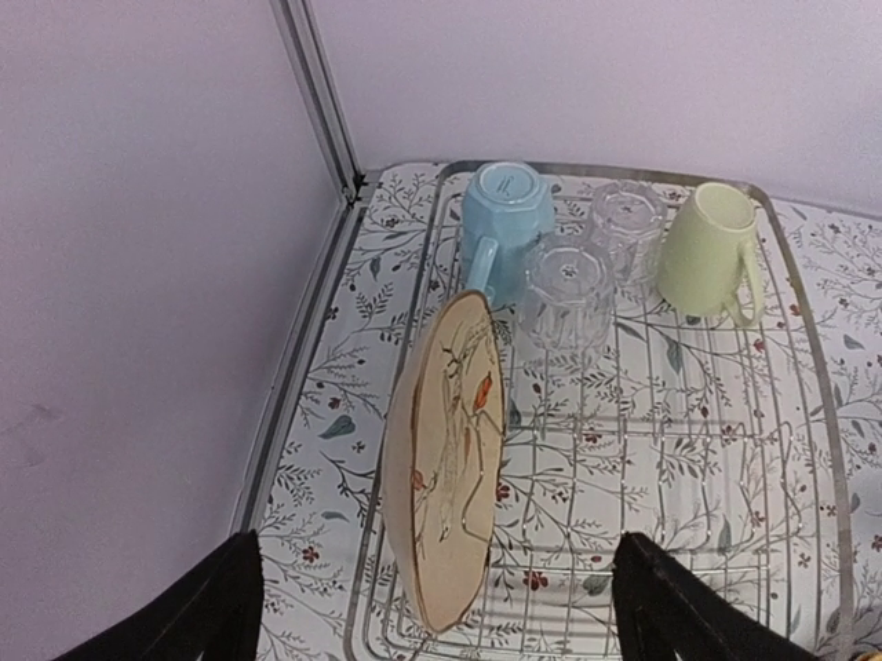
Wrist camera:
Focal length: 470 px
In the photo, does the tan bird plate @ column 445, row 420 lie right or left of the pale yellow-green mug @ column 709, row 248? Left.
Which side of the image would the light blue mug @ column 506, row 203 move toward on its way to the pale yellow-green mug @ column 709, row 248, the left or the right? Right.
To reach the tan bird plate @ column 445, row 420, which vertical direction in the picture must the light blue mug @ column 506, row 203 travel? Down.
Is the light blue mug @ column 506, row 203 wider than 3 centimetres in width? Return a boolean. True
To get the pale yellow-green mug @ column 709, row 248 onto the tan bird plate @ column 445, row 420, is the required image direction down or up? Down.
